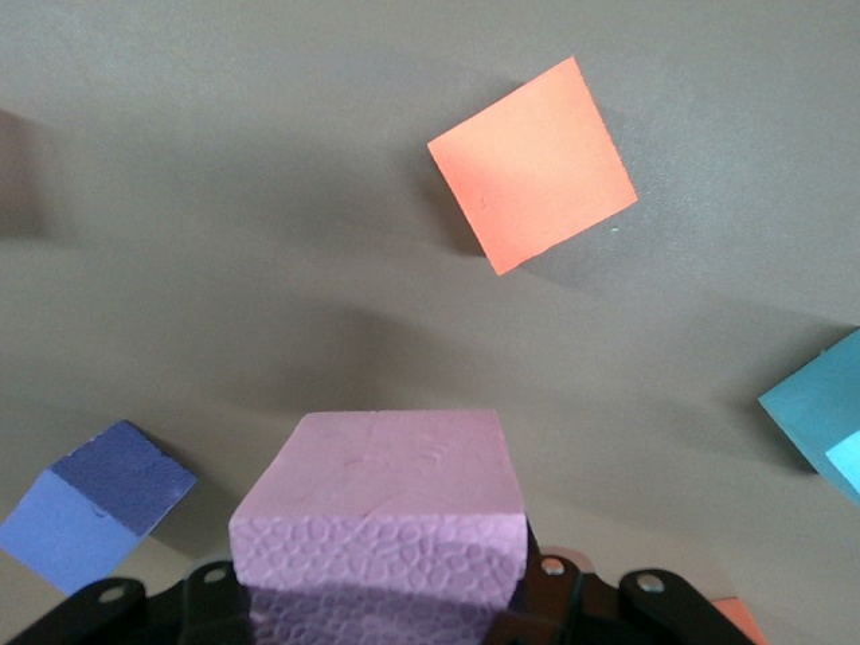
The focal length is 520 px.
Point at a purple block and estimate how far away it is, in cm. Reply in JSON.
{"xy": [100, 500], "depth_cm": 26.3}
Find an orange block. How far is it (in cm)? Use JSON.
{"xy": [532, 168], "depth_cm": 19.8}
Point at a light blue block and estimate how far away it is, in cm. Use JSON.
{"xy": [813, 403], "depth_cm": 24.0}
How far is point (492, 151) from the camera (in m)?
0.197
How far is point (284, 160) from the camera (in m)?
0.262
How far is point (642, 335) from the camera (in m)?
0.268
